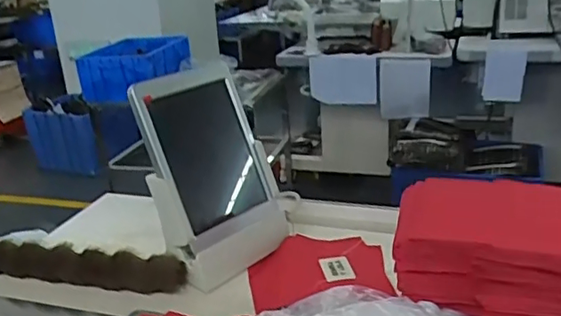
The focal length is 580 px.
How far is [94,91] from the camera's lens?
7.780ft

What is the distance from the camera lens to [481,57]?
8.514ft

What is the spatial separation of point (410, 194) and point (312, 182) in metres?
2.098

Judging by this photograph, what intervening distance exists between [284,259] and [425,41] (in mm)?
1941

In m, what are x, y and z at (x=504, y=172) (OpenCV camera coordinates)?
(0.983, 0.064, 2.546)

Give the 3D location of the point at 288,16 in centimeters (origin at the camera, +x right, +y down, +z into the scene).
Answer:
(3.3, -58.3, 238.4)

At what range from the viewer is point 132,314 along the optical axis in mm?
617

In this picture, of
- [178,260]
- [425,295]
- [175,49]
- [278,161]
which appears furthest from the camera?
[278,161]

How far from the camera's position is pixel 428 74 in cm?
246.6

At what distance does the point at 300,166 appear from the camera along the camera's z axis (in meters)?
2.739

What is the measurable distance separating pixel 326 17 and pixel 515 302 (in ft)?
6.553

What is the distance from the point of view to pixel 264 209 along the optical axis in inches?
28.49

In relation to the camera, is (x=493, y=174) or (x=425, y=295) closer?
(x=425, y=295)

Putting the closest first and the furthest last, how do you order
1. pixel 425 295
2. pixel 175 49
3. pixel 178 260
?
pixel 425 295 → pixel 178 260 → pixel 175 49

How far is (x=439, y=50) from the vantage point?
2407 mm

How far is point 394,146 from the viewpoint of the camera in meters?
2.291

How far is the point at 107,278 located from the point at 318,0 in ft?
6.177

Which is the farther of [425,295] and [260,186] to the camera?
[260,186]

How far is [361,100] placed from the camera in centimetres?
238.4

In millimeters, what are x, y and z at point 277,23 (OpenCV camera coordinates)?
(-12, -583, 2510)

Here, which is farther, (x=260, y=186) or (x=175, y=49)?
(x=175, y=49)

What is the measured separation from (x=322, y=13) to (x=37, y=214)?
4.971ft

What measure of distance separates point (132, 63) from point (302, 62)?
25.69 inches
